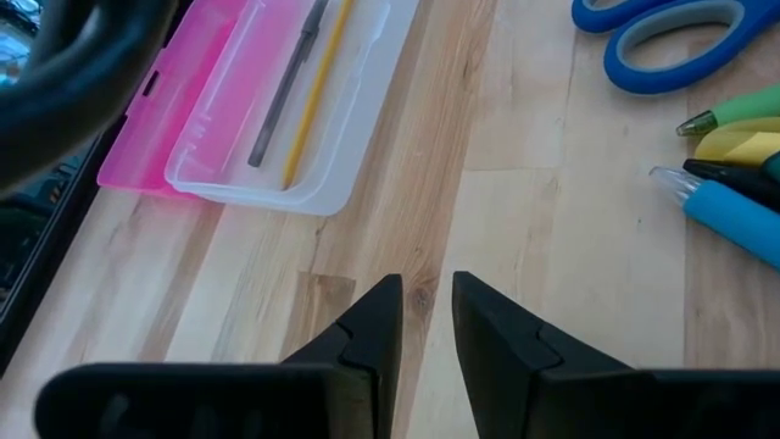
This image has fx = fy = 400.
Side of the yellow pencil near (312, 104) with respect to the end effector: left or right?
Left.
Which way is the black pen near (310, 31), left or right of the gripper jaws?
Easy: left.
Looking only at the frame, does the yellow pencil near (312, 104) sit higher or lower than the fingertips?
In the frame, the yellow pencil near (312, 104) appears higher than the fingertips.
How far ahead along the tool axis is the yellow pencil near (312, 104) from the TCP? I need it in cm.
That'd be 17.3 centimeters.
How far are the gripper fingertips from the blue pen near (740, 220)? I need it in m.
The blue pen near (740, 220) is 0.098 meters away.
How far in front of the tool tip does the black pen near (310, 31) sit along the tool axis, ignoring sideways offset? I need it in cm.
Approximately 23.0 centimeters.
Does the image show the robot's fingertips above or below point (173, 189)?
In the image, the robot's fingertips are below point (173, 189).
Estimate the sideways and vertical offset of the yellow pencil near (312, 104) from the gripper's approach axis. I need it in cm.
Move the gripper 6.3 centimeters left and 4.1 centimeters up.
